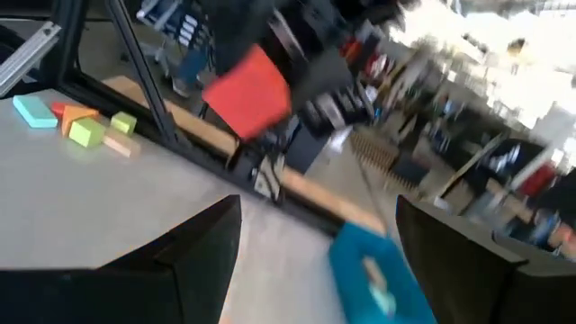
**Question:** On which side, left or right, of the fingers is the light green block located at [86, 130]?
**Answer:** The answer is left.

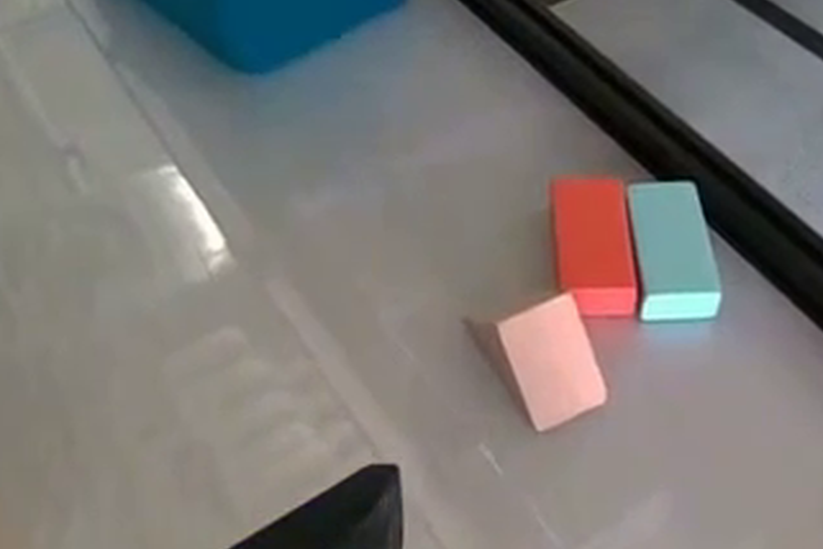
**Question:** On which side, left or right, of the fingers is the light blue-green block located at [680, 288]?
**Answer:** The answer is right.

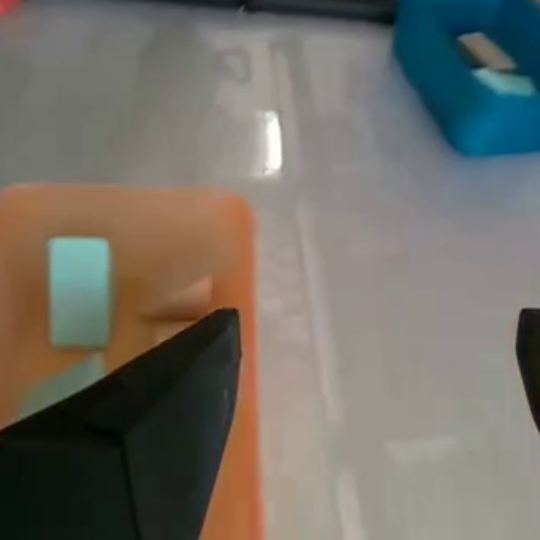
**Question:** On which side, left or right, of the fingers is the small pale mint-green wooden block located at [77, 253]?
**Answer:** The answer is left.

